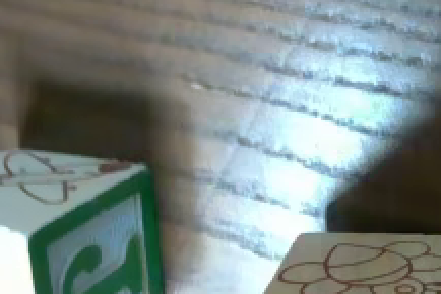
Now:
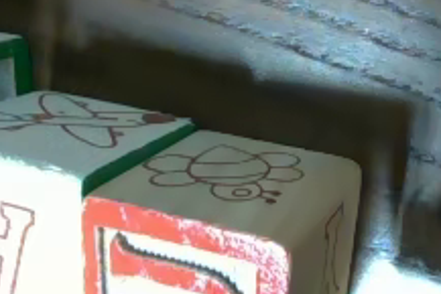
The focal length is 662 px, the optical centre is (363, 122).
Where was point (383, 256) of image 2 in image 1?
hidden
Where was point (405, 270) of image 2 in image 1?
hidden
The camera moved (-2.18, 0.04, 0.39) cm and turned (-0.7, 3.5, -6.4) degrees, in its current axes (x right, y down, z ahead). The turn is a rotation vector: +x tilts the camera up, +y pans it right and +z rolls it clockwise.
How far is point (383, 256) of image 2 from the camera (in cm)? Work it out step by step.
Same point in image 1: hidden, so can't triangulate
Depth by eye ≈ 10.8 cm
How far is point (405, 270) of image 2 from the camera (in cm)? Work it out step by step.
Same point in image 1: hidden, so can't triangulate
Depth by eye ≈ 10.8 cm
